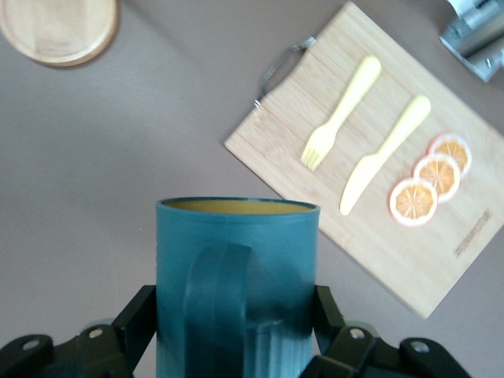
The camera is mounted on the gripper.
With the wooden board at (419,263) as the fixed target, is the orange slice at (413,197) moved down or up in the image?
Down.
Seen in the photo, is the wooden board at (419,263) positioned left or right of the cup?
Right.
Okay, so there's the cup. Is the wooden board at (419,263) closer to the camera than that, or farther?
Farther.
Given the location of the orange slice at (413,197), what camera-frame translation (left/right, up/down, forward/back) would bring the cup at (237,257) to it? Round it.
8 inches right, 1 inch up, 11 inches forward.
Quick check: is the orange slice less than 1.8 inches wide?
No.
